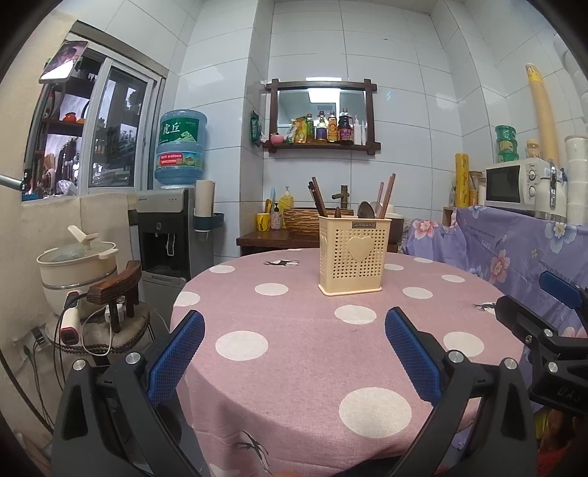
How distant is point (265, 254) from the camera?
0.77 meters

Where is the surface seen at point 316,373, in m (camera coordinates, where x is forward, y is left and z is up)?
(0.223, -0.024, -0.143)

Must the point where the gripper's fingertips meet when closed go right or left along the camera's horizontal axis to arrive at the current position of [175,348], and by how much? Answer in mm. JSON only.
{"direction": "left", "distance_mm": 48}

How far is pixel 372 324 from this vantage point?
32.4cm

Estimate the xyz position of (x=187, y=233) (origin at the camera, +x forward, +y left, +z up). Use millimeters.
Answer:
(934, 480, 55)

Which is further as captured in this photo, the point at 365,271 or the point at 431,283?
the point at 431,283

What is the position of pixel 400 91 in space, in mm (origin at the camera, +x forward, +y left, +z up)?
(1209, -765, 1117)

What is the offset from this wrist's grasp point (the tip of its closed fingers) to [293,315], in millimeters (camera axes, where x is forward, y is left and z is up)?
(230, 1, -80)

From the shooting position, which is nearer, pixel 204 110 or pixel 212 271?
pixel 212 271

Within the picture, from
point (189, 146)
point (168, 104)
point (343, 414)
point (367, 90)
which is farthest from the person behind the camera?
point (367, 90)

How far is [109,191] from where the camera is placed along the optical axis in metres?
0.79

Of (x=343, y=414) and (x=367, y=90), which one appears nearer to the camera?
(x=343, y=414)

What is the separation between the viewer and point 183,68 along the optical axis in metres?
1.01

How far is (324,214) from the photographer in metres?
0.45

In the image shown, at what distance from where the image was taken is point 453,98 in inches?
44.64

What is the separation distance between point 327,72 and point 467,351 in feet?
5.74

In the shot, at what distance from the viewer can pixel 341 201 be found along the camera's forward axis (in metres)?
1.36

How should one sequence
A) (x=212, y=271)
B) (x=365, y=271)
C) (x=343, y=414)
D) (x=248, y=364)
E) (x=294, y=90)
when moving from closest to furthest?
(x=343, y=414) < (x=248, y=364) < (x=365, y=271) < (x=212, y=271) < (x=294, y=90)

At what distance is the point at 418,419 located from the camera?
13.8cm

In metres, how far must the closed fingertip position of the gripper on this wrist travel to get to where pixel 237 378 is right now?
0.15

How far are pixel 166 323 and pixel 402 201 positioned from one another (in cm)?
162.2

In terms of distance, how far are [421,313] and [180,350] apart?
39.1cm

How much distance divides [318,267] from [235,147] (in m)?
0.83

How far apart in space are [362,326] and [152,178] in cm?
125.2

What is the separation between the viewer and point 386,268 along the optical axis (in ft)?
2.01

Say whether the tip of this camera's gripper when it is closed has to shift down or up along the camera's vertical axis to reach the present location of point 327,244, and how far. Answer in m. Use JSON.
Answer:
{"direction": "up", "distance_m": 0.038}

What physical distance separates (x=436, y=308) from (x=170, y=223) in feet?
3.35
